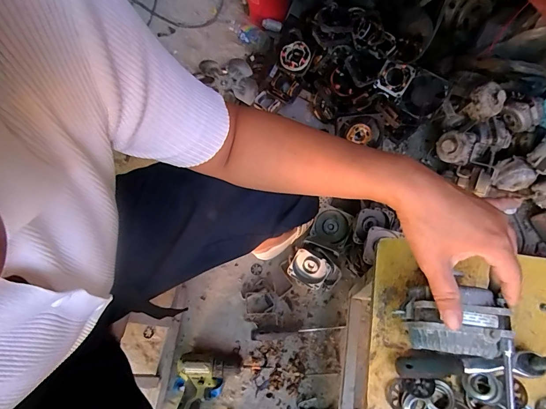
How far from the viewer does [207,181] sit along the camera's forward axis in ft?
1.35

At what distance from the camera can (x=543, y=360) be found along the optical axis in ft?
1.13

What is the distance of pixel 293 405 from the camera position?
0.76m

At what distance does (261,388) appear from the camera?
77.7cm

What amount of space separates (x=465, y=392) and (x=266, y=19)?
1.02m

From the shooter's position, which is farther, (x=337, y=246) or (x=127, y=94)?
(x=337, y=246)

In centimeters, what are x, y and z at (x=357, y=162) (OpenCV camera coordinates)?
(7.7, -3.8, 31.7)

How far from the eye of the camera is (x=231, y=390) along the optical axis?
0.78 meters

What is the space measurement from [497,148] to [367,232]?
1.354ft

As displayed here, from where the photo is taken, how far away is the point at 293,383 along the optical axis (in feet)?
2.54

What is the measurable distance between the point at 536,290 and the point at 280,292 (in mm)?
540

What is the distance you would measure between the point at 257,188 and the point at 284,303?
0.52 m

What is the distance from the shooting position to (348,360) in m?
0.70

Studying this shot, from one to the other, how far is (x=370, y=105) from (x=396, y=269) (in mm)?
583

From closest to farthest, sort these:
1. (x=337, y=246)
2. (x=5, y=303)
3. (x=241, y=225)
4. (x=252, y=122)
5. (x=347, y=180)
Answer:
(x=5, y=303), (x=347, y=180), (x=252, y=122), (x=241, y=225), (x=337, y=246)

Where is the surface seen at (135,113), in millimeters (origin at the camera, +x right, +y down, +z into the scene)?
(-97, -64, 242)

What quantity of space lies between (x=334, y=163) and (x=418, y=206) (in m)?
0.08

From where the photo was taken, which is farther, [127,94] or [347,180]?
[347,180]

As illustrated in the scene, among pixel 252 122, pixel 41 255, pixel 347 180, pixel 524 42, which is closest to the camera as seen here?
pixel 41 255

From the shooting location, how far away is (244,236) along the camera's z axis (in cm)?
46.8

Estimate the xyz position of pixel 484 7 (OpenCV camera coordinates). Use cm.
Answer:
(56.9, -53.1, 92.8)

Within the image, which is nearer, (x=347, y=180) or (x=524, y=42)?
(x=347, y=180)

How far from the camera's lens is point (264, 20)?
40.43 inches
